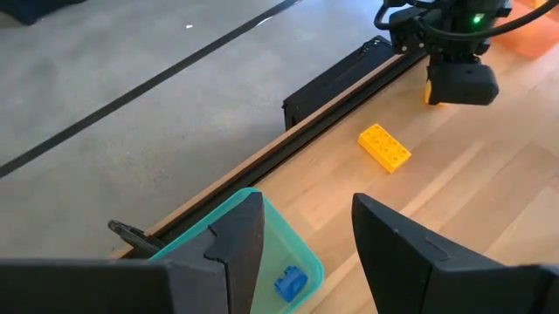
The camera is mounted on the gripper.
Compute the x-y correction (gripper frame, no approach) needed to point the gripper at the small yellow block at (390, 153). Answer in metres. Right 0.133 m, down 0.064 m
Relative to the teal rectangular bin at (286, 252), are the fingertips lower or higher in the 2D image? Higher
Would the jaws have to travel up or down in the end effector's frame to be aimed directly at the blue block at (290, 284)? Down
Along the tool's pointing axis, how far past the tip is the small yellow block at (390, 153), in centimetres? 25.9 cm
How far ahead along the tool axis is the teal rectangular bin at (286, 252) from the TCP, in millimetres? 181 mm
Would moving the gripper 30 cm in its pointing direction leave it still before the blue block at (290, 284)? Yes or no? No
